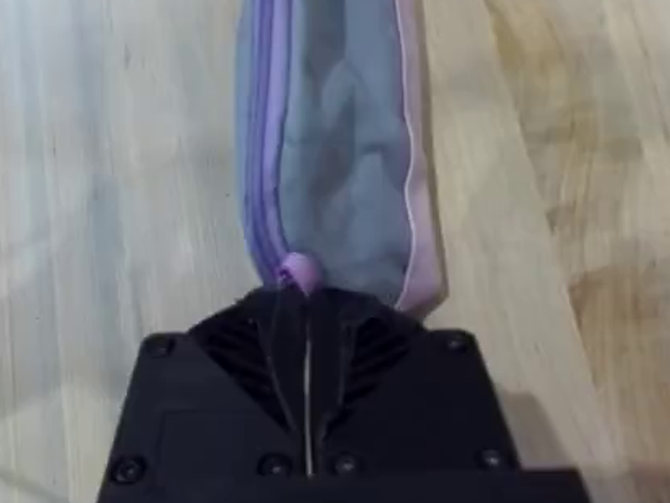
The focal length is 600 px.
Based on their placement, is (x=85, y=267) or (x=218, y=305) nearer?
(x=218, y=305)

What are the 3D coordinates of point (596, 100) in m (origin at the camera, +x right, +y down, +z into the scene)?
(0.120, -0.070, 0.281)

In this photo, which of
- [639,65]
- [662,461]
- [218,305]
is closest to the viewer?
[662,461]

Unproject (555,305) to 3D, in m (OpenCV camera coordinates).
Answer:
(0.098, 0.024, 0.271)

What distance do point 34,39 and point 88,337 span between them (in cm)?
21.3

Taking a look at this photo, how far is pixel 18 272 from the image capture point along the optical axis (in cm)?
36.9

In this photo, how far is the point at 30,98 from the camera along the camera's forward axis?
0.391 metres

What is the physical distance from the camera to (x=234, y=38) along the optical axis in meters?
0.348

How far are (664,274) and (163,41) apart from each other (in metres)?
0.302

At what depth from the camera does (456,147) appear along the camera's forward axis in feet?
0.973

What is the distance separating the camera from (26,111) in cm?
39.0

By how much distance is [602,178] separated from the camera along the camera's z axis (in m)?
0.274

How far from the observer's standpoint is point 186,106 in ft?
1.151

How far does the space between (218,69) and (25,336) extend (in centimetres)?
20.2

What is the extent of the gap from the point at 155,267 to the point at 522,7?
23.9cm

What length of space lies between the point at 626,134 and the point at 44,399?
34.3 cm

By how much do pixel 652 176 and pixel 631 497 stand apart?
136 millimetres

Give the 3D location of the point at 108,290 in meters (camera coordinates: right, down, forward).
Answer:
(-0.134, 0.023, 0.346)

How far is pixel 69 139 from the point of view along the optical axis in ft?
1.228

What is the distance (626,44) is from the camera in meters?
0.281

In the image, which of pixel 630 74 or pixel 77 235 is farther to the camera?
pixel 77 235

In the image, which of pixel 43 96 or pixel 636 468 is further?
pixel 43 96

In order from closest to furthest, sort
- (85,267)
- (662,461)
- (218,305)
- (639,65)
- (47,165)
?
(662,461)
(639,65)
(218,305)
(85,267)
(47,165)
